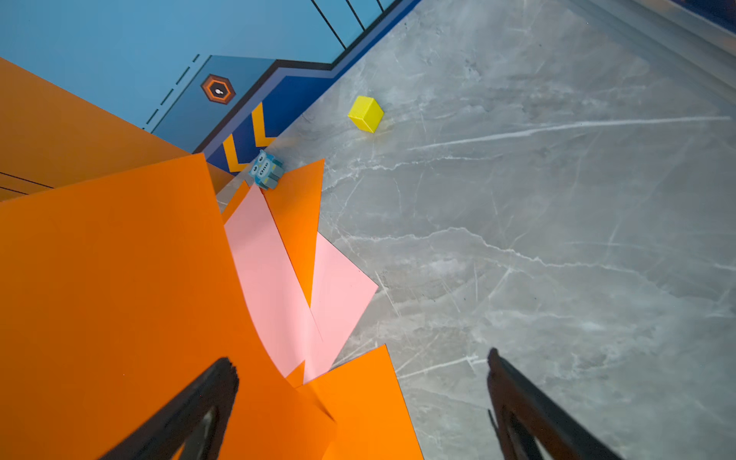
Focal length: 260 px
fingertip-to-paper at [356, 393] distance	197 mm
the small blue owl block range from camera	435 mm
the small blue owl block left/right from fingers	161 mm to the left
